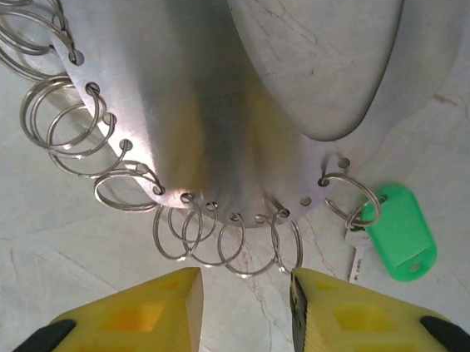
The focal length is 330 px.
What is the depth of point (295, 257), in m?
0.134
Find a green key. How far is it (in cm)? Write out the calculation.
Position in the image: (401, 234)
Opposite edges: (373, 245), (425, 219)
Apparent size = √((425 − 373)² + (245 − 219)²) = 58 px
Physical size ≈ 2.2 cm
Depth = focal length × physical size ÷ apparent size = 330 × 2.2 ÷ 58 = 12.5 cm
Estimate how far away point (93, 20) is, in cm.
9.3
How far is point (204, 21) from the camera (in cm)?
9.4
